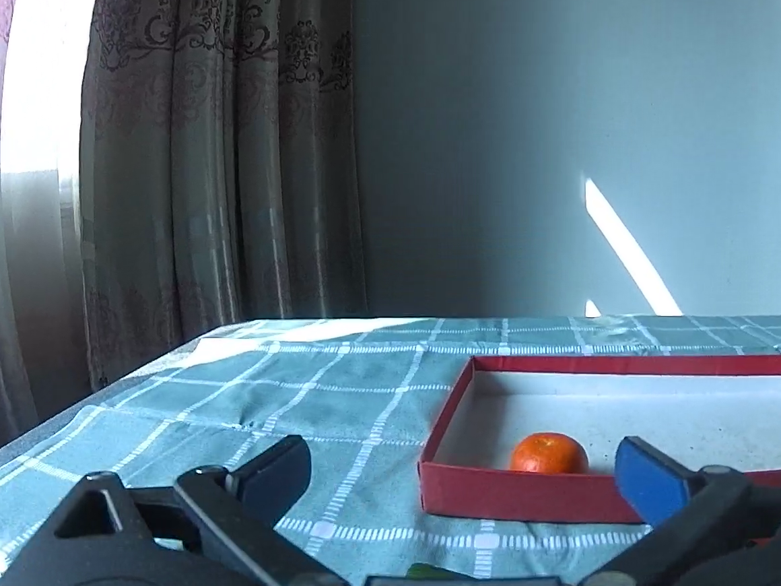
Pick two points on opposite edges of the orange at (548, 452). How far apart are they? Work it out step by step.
Actual size ≈ 4.1 cm
Endpoints: (512, 452), (585, 452)
Size in the image = 585 − 512 = 73 px
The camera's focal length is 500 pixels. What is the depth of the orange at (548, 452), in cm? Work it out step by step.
Depth = focal length × actual size ÷ size in the image = 500 × 4.1 ÷ 73 = 28.1 cm
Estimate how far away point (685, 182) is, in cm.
107.0
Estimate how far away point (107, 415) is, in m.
0.37
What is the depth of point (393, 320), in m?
0.70
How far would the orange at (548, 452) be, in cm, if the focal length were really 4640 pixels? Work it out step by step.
Depth = focal length × actual size ÷ size in the image = 4640 × 4.1 ÷ 73 = 260.6 cm
